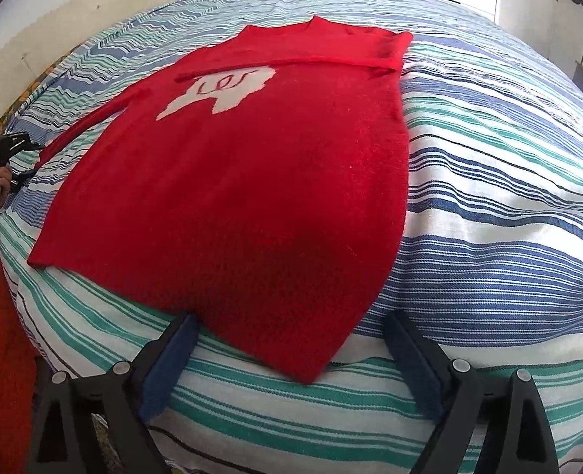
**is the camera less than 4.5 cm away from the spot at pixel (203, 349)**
no

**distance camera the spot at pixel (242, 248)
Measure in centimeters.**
Roughly 11.4 cm from the viewpoint.

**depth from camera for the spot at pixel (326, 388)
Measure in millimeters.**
81 mm, roughly.

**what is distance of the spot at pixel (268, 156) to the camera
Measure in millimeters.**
Estimated at 149 mm.

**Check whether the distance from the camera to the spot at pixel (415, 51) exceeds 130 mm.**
yes

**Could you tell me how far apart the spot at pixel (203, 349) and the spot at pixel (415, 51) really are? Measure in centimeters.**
Just about 39.0 cm.

